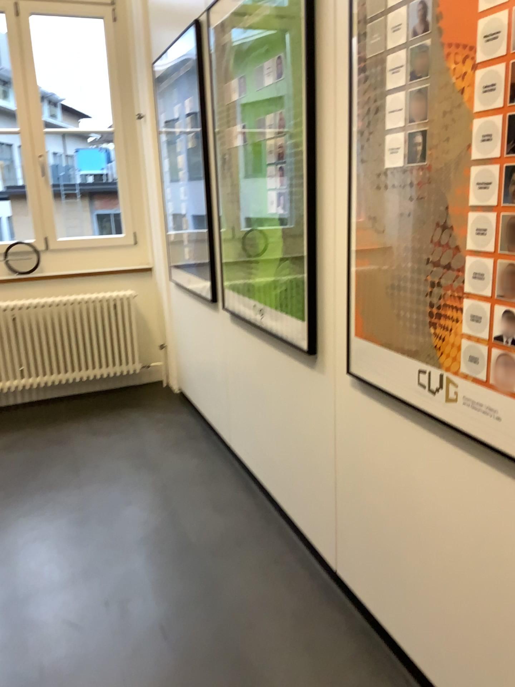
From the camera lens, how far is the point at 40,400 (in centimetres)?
400

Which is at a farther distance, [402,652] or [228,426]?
[228,426]

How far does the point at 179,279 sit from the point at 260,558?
1.62 meters

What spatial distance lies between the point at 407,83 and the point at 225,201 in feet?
4.26

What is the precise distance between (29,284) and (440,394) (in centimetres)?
336

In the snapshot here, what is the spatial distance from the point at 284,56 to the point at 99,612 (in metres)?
1.98

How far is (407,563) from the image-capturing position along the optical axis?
5.11 ft

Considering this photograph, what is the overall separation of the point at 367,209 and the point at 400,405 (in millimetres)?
516

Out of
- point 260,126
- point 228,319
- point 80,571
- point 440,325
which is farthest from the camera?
point 228,319

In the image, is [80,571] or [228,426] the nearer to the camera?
[80,571]

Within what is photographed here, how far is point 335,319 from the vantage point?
1.73 meters

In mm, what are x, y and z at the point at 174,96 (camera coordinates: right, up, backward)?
(-413, 1205, -2873)

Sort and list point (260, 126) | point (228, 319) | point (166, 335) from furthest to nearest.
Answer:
point (166, 335) → point (228, 319) → point (260, 126)

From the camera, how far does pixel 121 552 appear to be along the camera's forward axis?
2.29 meters

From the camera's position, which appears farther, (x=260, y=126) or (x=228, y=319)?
(x=228, y=319)

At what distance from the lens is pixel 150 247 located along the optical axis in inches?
163

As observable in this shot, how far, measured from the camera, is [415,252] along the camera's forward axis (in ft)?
4.31

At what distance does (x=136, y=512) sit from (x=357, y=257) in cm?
165

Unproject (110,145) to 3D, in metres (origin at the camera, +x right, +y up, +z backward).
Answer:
(-1.03, 1.35, -4.02)

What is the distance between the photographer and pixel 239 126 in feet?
7.40

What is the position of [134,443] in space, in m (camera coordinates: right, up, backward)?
(-0.71, -0.62, -3.31)

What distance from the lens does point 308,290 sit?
6.25 ft

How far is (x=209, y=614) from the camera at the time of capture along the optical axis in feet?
6.35
